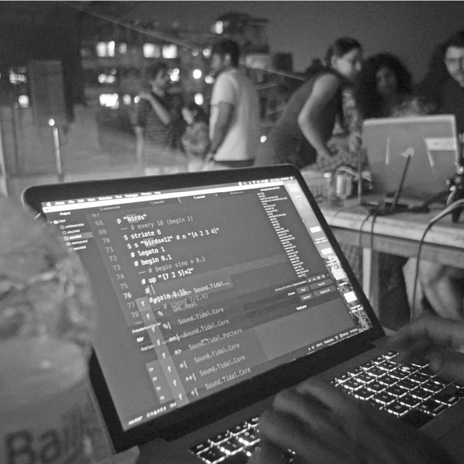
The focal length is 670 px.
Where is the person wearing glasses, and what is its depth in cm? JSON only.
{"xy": [313, 111], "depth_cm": 339.9}
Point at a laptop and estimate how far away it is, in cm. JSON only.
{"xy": [413, 150], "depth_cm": 203.4}
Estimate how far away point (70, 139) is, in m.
3.74
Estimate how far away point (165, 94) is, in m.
3.86
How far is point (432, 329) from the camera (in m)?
1.09
